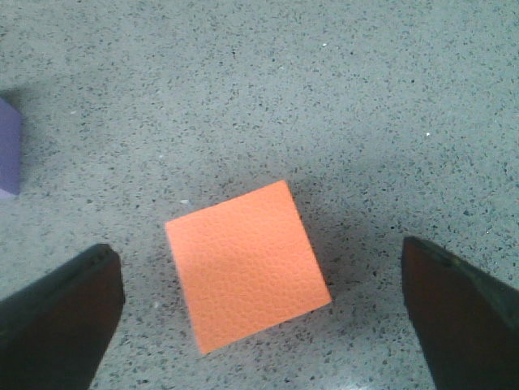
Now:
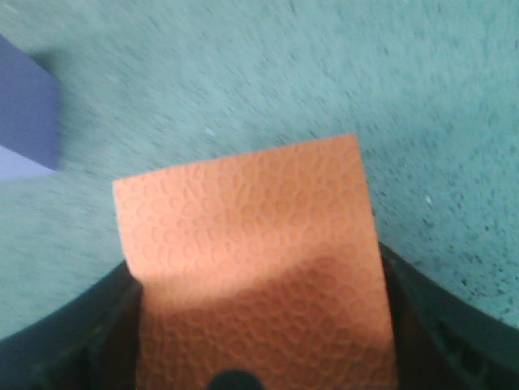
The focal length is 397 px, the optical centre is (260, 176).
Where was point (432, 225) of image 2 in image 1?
[352, 231]
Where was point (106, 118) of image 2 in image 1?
[66, 147]
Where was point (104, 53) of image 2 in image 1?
[66, 90]
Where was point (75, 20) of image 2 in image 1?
[40, 63]
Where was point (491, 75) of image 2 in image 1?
[396, 107]
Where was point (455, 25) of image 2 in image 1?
[366, 67]
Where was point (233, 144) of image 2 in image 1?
[181, 167]
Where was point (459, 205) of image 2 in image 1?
[373, 213]
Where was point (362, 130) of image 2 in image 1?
[292, 153]
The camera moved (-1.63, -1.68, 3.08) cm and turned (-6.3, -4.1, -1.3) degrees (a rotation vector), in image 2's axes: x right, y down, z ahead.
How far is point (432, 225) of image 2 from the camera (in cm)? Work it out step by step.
Same point in image 1: (352, 231)
Lens distortion: small
Corrected for the turn = (352, 231) rotated by (6.3, 4.1, 1.3) degrees = (381, 190)
Parallax in x = 381 − 432 = -51 px
Pixels from centre = 381 − 260 = 121 px
Depth = (focal length × move right − pixels from centre × move ahead) ÷ parallax = (397 × (-1.63) − 121 × 3.08) ÷ (-51) = (-647.11 − 372.68) ÷ (-51) = -1019.79 ÷ (-51) = 20.0 cm
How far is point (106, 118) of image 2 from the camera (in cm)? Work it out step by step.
Same point in image 1: (66, 147)
Lens distortion: small
Corrected for the turn = (66, 147) rotated by (6.3, 4.1, 1.3) degrees = (99, 100)
Parallax in y = 100 − 118 = -18 px
Pixels from centre = 100 − 176 = -76 px
Depth = (focal length × move down − pixels from centre × move ahead) ÷ parallax = (397 × (-1.68) − (-76) × 3.08) ÷ (-18) = (-666.96 − (-234.08)) ÷ (-18) = -432.88 ÷ (-18) = 24.0 cm
